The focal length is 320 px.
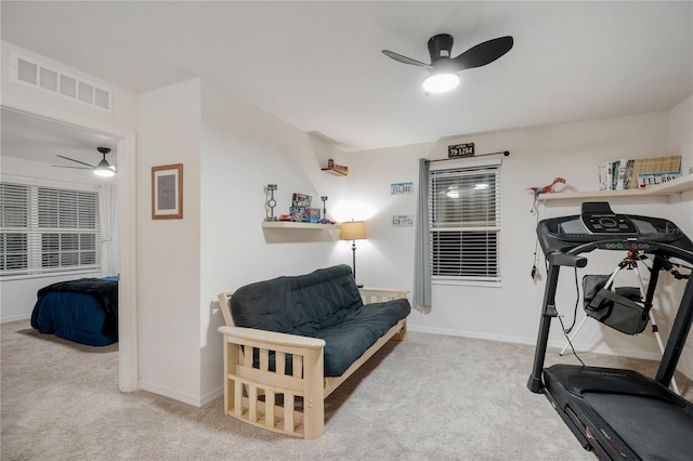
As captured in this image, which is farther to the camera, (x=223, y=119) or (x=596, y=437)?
(x=223, y=119)

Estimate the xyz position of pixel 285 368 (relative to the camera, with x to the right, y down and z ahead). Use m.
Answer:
(-0.39, 0.88, 2.06)

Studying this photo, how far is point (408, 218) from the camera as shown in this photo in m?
4.17

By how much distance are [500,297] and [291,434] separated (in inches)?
109

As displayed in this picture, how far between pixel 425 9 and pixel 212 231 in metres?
2.00

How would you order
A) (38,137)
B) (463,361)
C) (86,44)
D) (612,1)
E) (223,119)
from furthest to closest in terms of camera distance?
1. (38,137)
2. (463,361)
3. (223,119)
4. (86,44)
5. (612,1)

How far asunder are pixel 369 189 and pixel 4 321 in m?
5.52

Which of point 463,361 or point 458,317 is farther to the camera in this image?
point 458,317

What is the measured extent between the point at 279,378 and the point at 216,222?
1.24 meters

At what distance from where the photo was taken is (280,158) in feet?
10.7

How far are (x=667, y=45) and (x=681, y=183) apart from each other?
104cm

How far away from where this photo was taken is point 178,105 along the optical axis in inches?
96.3

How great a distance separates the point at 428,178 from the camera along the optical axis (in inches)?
158

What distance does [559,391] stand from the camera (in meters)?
2.20

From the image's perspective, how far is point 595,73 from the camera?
234 cm

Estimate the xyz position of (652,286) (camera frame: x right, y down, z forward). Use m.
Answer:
(2.38, 0.43, 2.51)

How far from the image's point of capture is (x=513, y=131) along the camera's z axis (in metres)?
3.64

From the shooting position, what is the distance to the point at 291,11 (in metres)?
1.66

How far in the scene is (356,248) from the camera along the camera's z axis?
14.8ft

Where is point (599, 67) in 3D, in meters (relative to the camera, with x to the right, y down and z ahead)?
(1.77, -1.14, 2.26)

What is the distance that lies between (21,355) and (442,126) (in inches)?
197

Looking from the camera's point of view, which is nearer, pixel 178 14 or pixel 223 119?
pixel 178 14

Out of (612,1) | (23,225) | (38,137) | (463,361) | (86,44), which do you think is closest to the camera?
(612,1)
